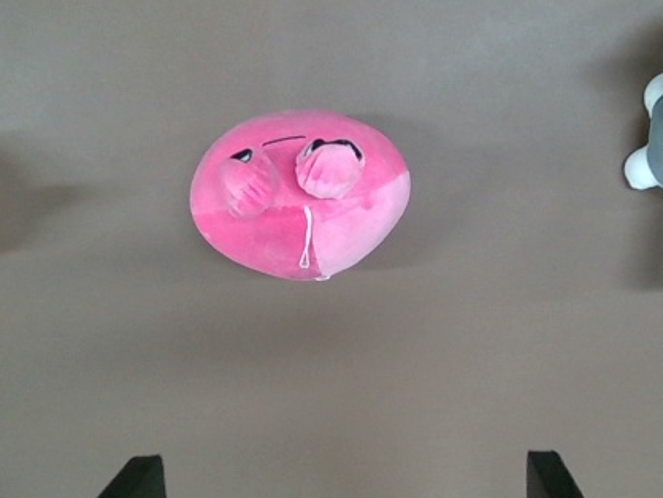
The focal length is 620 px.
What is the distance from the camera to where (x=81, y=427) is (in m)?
0.706

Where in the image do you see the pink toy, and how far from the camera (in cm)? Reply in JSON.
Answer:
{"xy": [300, 194], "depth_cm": 46.7}

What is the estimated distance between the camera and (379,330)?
2.119 feet

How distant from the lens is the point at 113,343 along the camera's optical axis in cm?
68.1

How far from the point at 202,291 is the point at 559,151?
0.391 m

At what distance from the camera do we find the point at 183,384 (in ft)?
2.238

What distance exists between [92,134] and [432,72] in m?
0.343

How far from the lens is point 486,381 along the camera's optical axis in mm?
645

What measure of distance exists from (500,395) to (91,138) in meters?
0.499

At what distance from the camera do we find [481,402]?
651mm

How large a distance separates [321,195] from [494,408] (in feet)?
1.149

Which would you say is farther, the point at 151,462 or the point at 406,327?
the point at 406,327

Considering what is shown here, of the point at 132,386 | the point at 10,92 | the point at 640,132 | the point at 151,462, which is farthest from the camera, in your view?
the point at 132,386

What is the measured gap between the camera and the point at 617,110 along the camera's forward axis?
0.573 m

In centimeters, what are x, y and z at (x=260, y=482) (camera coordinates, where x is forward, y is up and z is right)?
(69.8, -26.2, -7.8)

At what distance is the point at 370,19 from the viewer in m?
0.582

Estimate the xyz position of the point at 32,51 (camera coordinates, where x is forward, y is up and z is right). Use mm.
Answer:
(623, 194, -292)
